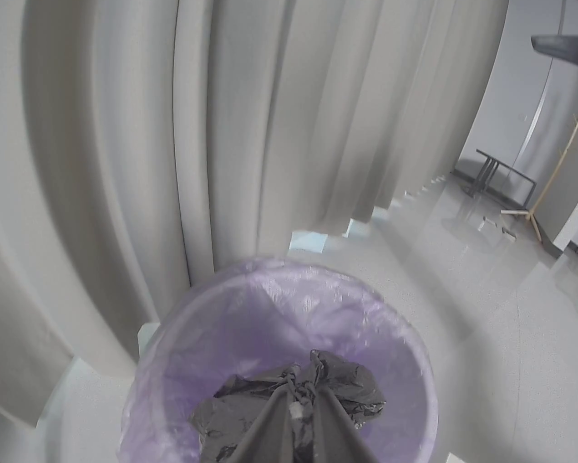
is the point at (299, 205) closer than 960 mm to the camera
Yep.
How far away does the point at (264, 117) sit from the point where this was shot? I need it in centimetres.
It's 27.9 cm away.
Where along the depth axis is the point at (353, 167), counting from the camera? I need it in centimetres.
It's about 60.6 cm away.
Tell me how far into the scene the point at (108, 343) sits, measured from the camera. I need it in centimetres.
The point at (108, 343) sits about 24.2 cm away.
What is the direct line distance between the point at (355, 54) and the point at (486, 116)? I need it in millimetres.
It comes to 2122 mm.
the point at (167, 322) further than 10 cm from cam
Yep.
